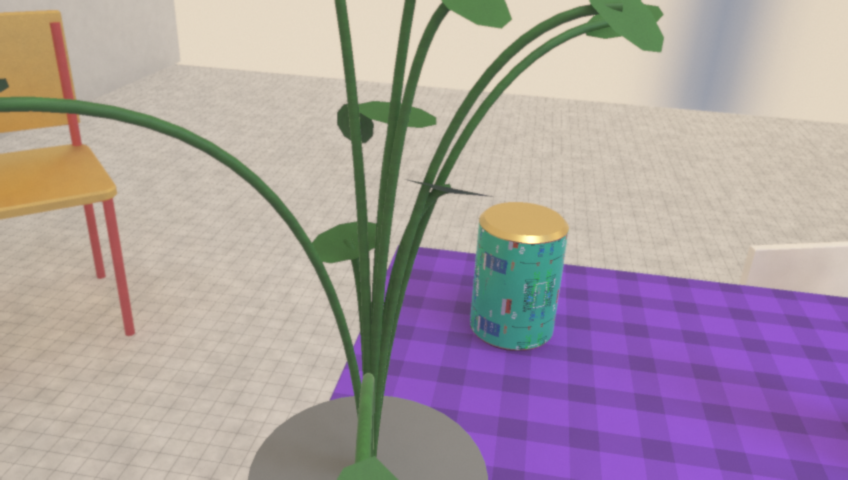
| distance from the can near [517, 275] to the spot at pixel [112, 3] (cm) | 432 |
| line length the spot at pixel [239, 228] to the spot at pixel [13, 307] (cm) | 82 |
| the spot at pixel [239, 228] camera range (cm) | 272 |
| depth reading for the can near [517, 275] (cm) | 57 |
| the spot at pixel [447, 97] range from camera (cm) | 450 |
| greater camera distance (the spot at pixel [112, 3], the spot at pixel [106, 286]) | spot at pixel [112, 3] |
| closer to camera (the spot at pixel [418, 225] vs the spot at pixel [13, 307]) | spot at pixel [418, 225] |
| the spot at pixel [173, 283] to the spot at pixel [447, 97] dist (cm) | 259 |
